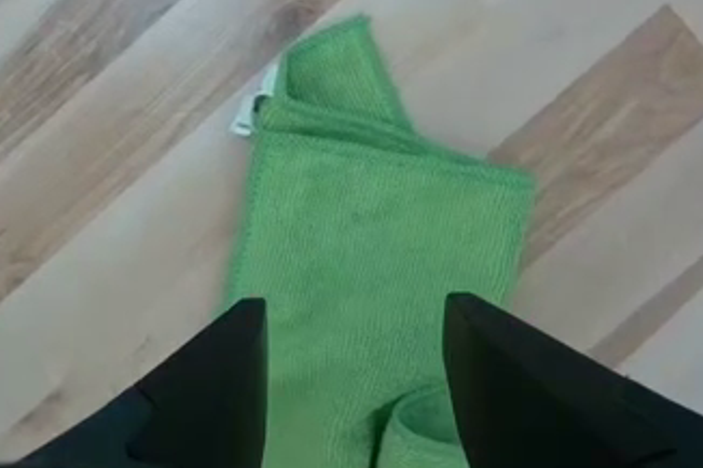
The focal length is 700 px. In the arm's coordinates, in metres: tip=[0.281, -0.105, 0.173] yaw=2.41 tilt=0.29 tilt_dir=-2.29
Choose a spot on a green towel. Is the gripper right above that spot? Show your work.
Green towel: at (382, 221)
Going straight down, the gripper lands at: (315, 228)
Gap right in the picture ≈ 0.026 m
Gap up in the picture ≈ 0.003 m
Picture right, in the arm's axes = (cos(yaw), sin(yaw)) = (cos(2.41), sin(2.41)) = (-0.744, 0.668)
Picture up, in the arm's axes = (-sin(yaw), cos(yaw)) = (-0.668, -0.744)
Move = gap right · picture right + gap up · picture up = 0.026 · (-0.744, 0.668) + 0.003 · (-0.668, -0.744) = (-0.021, 0.015) m
Goal = tip + move = (0.281, -0.105) + (-0.021, 0.015) = (0.260, -0.090) m
Length of the move = √((-0.021)² + 0.015²) = 0.026 m
Lined up (within 0.02 m)? 0.026 ≥ 0.02, so no
